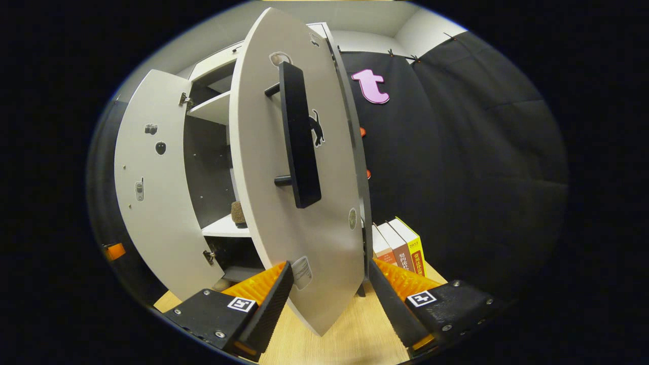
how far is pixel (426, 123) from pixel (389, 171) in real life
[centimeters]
44.7 centimeters

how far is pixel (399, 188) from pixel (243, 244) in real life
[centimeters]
87.9 centimeters

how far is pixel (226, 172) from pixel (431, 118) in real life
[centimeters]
122.3 centimeters

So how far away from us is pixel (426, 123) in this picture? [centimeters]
79.5 centimeters

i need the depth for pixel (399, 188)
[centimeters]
83.7 centimeters

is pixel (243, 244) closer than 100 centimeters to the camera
yes

